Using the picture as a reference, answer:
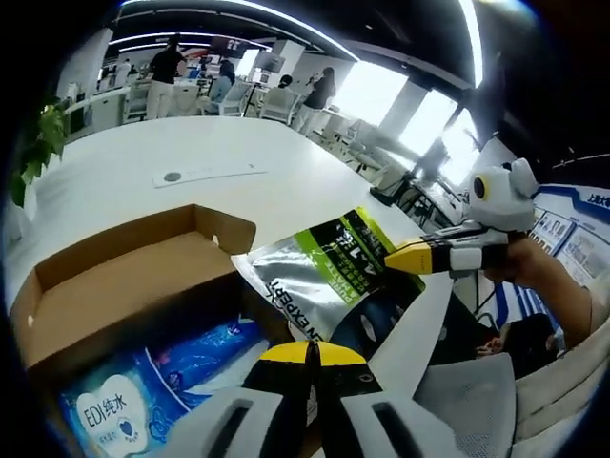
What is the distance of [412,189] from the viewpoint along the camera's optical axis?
0.780 metres

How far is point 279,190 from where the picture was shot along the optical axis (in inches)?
17.91

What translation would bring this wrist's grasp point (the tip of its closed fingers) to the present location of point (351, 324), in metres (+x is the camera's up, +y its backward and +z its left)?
(-0.010, -0.026, -0.032)

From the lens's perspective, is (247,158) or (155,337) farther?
(247,158)

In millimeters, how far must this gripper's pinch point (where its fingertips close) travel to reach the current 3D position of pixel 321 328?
16

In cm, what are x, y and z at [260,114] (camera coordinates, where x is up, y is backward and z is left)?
(180.0, -217.8, 71.6)

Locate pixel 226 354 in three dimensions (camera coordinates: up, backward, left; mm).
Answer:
(-96, -153, 80)

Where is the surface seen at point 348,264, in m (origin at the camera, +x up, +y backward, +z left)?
(-0.014, -0.175, -0.030)

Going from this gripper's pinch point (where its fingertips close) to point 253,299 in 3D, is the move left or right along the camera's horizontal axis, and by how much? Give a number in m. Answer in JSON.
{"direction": "left", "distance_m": 0.053}

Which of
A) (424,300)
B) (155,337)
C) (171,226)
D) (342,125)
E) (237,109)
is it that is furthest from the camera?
(342,125)

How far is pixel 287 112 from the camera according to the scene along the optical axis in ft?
7.548

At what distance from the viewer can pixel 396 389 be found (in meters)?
0.226

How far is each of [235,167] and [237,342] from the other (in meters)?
0.430

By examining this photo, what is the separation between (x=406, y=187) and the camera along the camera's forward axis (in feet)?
2.698

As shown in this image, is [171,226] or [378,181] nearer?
[171,226]

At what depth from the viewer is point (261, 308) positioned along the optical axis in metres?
0.168

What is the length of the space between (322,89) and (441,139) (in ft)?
8.088

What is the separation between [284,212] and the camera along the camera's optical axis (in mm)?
404

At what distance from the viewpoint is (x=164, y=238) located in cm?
22.3

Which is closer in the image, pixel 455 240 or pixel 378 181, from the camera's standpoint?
pixel 455 240

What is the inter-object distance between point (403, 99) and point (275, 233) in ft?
15.637

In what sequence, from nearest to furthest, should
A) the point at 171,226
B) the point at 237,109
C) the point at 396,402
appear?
the point at 396,402 < the point at 171,226 < the point at 237,109

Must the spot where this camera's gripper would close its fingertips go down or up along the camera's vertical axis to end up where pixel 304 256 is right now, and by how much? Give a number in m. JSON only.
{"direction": "up", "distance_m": 0.044}

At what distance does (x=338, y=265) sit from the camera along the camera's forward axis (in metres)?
0.170

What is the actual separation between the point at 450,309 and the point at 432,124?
4.057 meters

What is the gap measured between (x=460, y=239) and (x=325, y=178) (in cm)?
51.5

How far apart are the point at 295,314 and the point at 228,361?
0.086 m
